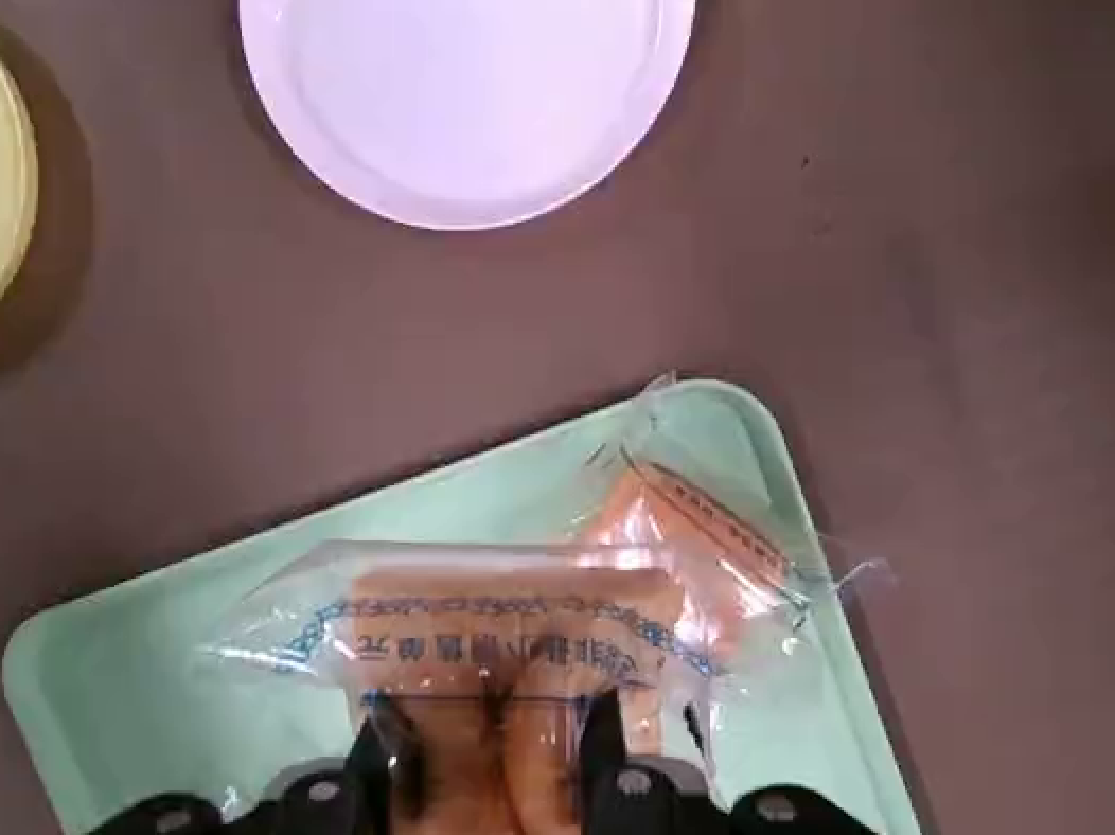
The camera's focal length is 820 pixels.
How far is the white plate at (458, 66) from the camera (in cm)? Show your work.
Real size: about 17.7 cm
Edge pixels: (251, 68), (679, 68)
Apparent size = 679 - 251 = 428 px
Depth = focal length * real size / apparent size = 820 * 17.7 / 428 = 33.9 cm
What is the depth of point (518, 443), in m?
0.352
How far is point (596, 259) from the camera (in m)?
0.349
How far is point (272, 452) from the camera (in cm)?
37.3
